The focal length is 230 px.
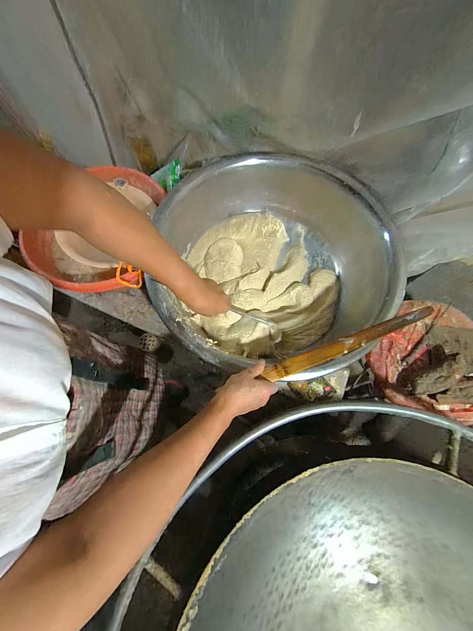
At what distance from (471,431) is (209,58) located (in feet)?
2.98

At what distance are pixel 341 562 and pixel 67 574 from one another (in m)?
0.35

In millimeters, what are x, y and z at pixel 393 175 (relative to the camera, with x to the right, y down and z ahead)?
(378, -337, 551)

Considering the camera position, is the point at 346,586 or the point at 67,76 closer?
the point at 346,586

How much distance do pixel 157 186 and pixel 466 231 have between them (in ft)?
2.48

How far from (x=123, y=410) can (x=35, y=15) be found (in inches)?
40.49

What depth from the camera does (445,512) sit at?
1.188ft

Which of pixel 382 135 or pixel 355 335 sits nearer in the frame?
pixel 355 335

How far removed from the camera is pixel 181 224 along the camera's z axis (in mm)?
745

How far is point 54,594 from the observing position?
0.18 metres

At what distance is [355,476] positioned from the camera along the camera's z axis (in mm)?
372

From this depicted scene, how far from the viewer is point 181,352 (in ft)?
4.14

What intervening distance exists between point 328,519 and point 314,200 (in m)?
0.75

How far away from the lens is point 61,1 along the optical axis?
0.52m

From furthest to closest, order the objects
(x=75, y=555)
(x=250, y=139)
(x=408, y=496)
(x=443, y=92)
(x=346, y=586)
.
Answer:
(x=250, y=139)
(x=443, y=92)
(x=408, y=496)
(x=346, y=586)
(x=75, y=555)

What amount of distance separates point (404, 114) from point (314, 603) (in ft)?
2.91

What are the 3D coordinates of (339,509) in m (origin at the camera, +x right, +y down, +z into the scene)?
(0.159, 0.300, 0.355)

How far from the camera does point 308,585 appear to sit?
1.067 ft

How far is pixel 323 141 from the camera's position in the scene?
23.22 inches

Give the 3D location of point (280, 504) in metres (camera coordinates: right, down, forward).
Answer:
(0.067, 0.293, 0.355)

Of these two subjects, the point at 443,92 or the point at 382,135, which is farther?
the point at 382,135

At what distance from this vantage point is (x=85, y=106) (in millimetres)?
717

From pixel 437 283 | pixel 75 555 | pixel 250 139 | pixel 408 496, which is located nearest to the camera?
pixel 75 555
